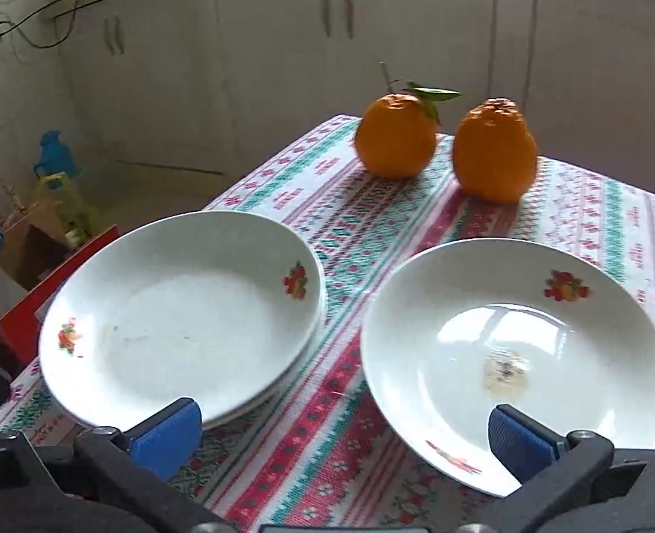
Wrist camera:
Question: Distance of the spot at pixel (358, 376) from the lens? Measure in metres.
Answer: 0.251

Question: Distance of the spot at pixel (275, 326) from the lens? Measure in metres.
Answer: 0.273

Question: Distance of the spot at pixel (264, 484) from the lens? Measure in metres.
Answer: 0.202

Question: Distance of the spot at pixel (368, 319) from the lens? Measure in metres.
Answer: 0.239

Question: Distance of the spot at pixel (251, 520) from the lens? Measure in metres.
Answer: 0.185

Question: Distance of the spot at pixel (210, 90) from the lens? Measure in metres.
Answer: 1.283

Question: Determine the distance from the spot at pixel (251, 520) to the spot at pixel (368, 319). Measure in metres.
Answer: 0.121

